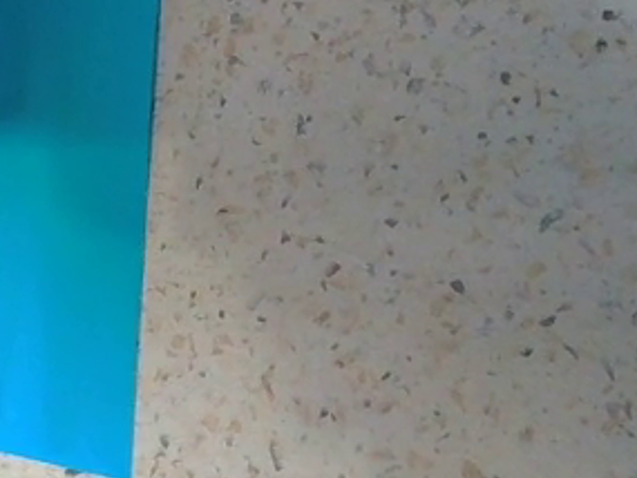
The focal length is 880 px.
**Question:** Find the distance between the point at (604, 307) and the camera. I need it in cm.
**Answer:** ~15.8 centimetres

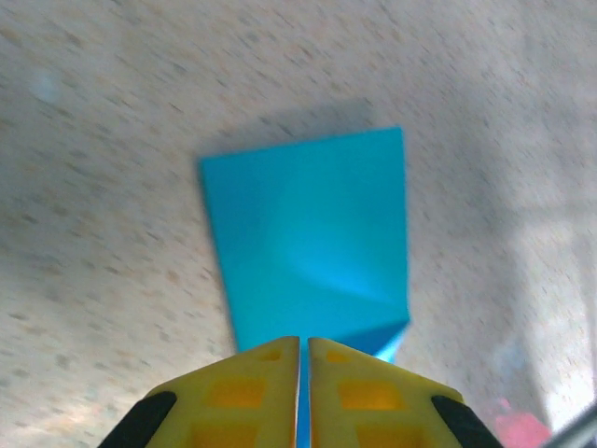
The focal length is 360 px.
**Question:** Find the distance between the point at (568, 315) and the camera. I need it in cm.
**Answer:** ~35.1 centimetres

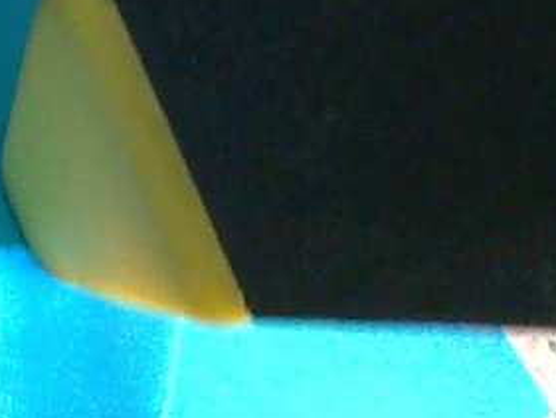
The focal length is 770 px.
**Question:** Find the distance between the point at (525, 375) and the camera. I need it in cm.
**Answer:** ~13.2 centimetres

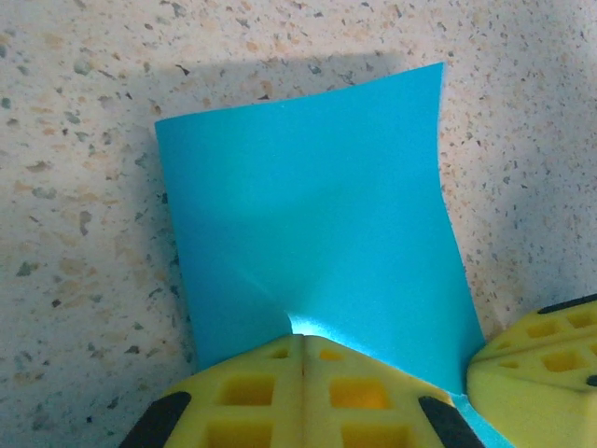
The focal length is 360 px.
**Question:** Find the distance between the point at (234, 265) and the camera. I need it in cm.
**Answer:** ~8.6 centimetres

